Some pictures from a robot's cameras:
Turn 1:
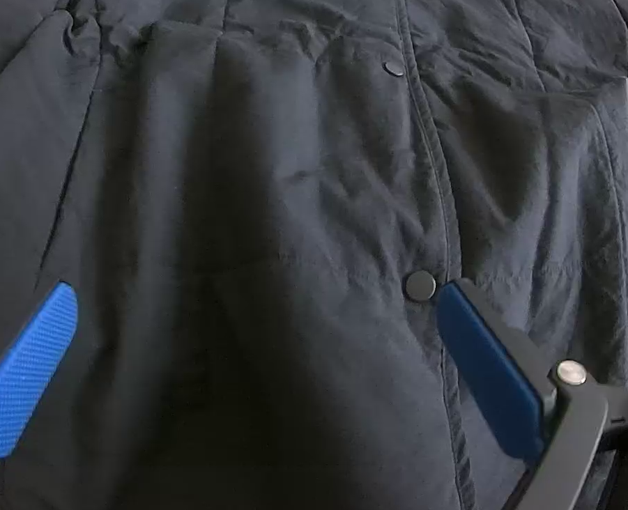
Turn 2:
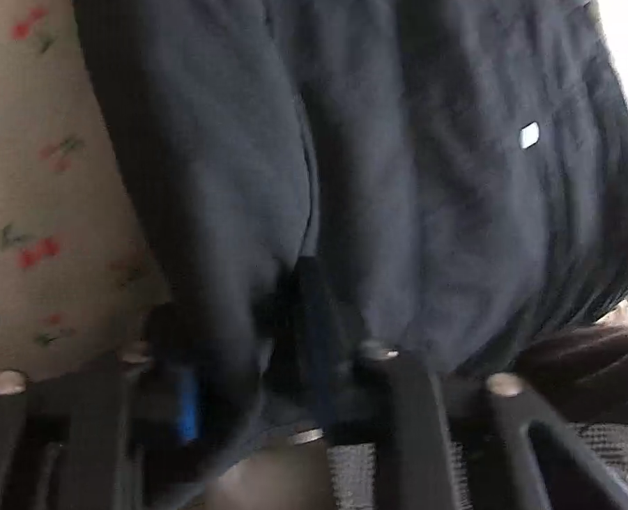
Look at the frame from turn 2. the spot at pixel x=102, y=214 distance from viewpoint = 4.3 in
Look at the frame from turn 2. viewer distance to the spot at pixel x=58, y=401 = 2.5 in
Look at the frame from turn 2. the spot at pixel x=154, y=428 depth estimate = 2.8 in
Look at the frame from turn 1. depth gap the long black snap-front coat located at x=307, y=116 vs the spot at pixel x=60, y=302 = 5.6 in
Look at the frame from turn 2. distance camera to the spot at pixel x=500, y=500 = 2.3 in
